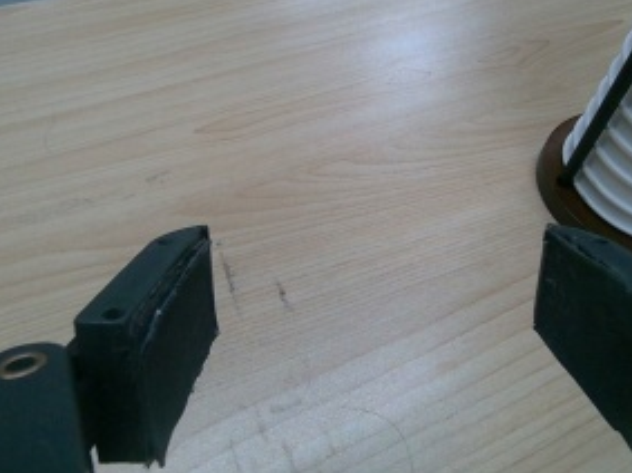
Pixel (30, 217) is it farther from camera than pixel (278, 128)? Return a boolean. -> false
distance camera pixel (199, 340)
In meters, please. -> 0.093 m
Is pixel (557, 306) nearer than 0.04 m to the camera or not? Return a boolean. -> false
How far is it from pixel (199, 340) over to pixel (557, 306)? In meters, please. -> 0.070 m
Pixel (199, 221) closer than 0.48 m to the lens? Return a boolean. -> true
